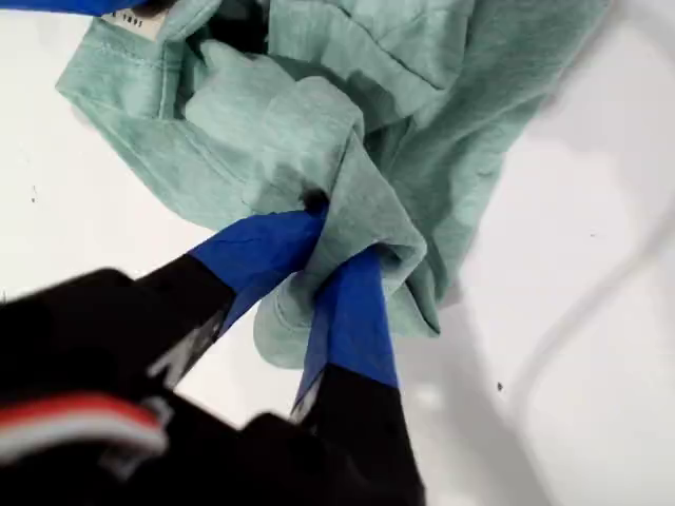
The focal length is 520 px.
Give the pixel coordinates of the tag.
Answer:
(132,21)

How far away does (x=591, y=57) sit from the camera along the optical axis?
17.3 cm

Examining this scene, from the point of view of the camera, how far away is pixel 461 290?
0.211 meters

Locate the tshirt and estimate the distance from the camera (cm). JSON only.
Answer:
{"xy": [444, 85], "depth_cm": 18.5}

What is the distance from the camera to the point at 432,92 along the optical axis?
0.185m

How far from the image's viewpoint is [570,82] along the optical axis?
178 millimetres

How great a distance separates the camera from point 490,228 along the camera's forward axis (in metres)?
0.198
